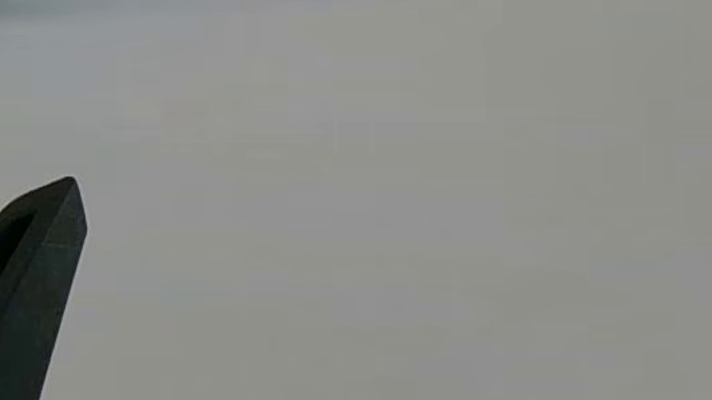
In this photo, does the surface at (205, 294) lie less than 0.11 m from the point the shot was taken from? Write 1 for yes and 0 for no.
0
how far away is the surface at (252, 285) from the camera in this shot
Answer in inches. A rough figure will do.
10 in
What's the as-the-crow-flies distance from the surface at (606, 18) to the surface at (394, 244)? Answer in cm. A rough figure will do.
15 cm
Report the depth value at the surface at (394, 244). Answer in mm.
261 mm
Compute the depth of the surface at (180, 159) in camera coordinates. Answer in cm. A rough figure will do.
30 cm
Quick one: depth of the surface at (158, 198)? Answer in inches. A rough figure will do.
11 in
